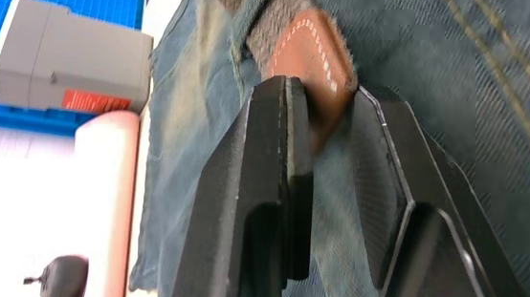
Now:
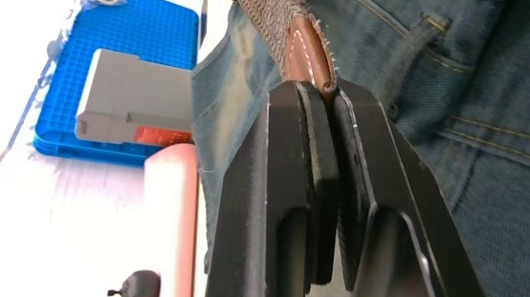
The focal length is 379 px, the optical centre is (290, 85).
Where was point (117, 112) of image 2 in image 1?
[38, 72]
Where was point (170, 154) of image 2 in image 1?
[107, 123]
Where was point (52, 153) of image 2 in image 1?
out of view
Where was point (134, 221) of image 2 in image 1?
[62, 197]
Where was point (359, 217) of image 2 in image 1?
on the gripper
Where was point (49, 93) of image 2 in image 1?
out of view
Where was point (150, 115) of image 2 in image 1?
[81, 77]
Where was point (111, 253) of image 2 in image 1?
[33, 234]
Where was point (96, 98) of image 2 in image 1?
[12, 55]
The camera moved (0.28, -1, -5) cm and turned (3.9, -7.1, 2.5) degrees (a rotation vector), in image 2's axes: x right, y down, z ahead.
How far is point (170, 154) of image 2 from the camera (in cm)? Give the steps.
Match in image 1: (107, 123)
Lens distortion: small
Corrected for the turn = (107, 123) rotated by (-3.9, 7.1, -2.5) degrees = (163, 153)
Parallax in x = 163 − 170 = -7 px, too small to triangulate
Depth by eye ≈ 50.7 cm
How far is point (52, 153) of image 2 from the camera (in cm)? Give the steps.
Match in image 1: out of view, so can't triangulate
Depth by eye ≈ 54.8 cm
